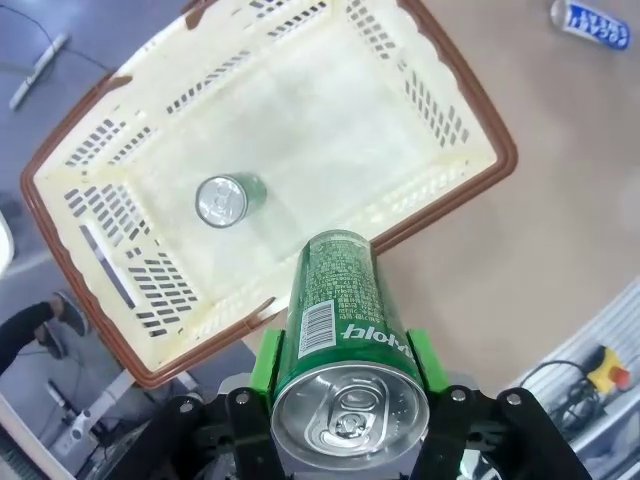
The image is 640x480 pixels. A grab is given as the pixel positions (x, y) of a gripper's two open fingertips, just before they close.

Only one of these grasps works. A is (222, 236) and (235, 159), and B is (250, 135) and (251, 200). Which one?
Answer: A

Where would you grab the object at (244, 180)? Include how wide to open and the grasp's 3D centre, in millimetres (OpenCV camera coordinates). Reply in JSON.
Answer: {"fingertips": [[220, 166], [239, 232]], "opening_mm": 71, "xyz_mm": [-91, -48, 360]}

